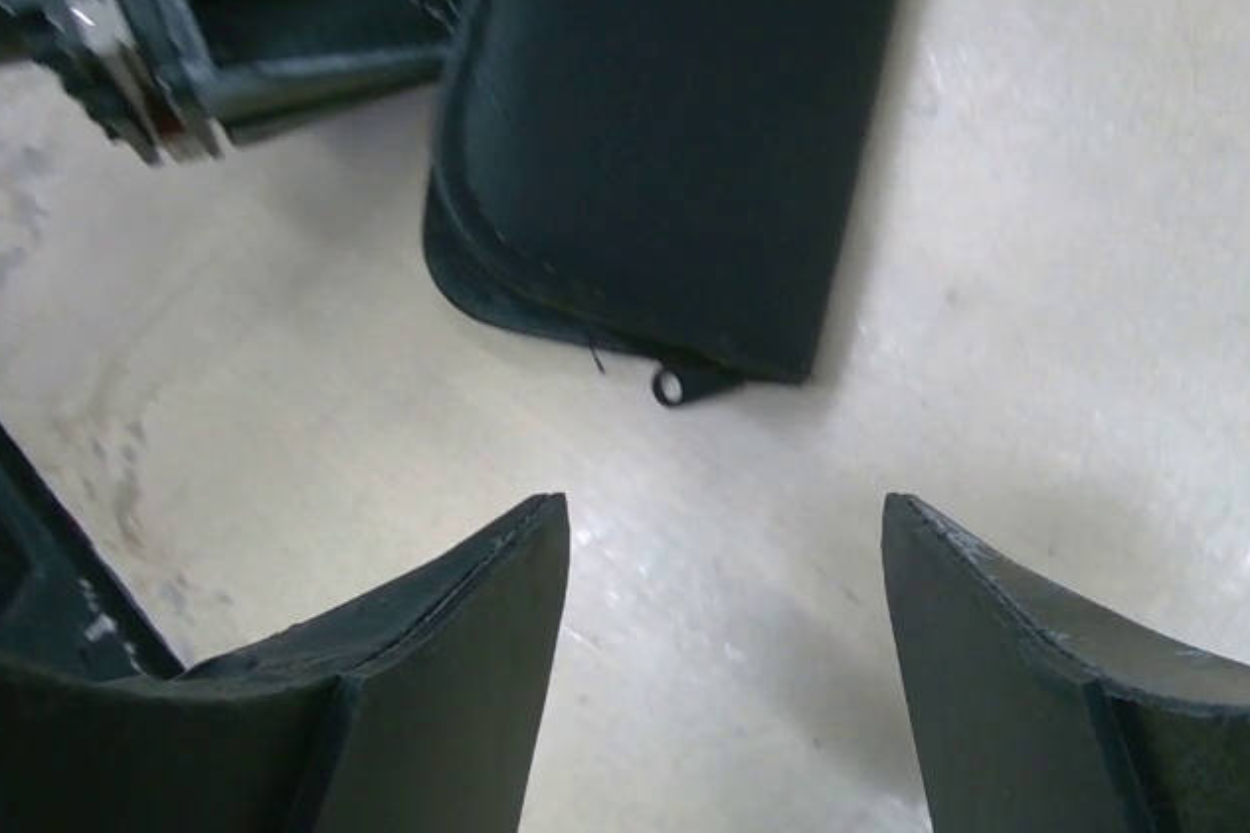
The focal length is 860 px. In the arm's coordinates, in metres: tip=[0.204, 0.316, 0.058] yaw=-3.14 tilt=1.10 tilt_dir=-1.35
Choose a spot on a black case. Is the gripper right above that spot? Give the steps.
Black case: at (665, 66)
Where the gripper would land: (801, 535)
Error right in the image ≈ -0.007 m
Error up in the image ≈ 0.083 m
Image right, in the arm's axes = (cos(yaw), sin(yaw)) = (cos(-3.14), sin(-3.14)) = (-1.000, -0.002)
Image up, in the arm's axes = (-sin(yaw), cos(yaw)) = (0.002, -1.000)
Move = error right × image right + error up × image up = -0.007 × (-1.000, -0.002) + 0.083 × (0.002, -1.000) = (0.007, -0.083) m
Target = tip + move = (0.204, 0.316) + (0.007, -0.083) = (0.211, 0.233) m
Distance to move = √(0.007² + (-0.083)²) = 0.083 m
Lined up (within 0.02 m)? 0.083 ≥ 0.02, so no
